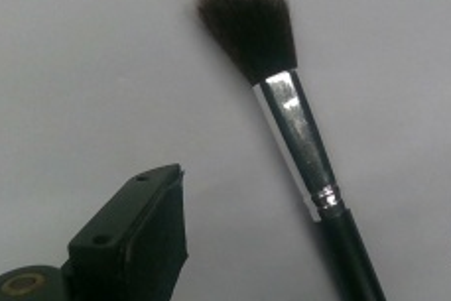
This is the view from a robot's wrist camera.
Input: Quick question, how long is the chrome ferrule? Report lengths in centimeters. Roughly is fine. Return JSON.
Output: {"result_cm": 5}
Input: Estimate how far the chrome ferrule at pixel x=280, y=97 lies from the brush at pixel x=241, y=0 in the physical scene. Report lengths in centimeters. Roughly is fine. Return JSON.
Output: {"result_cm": 3}
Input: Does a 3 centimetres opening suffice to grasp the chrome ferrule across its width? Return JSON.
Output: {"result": true}
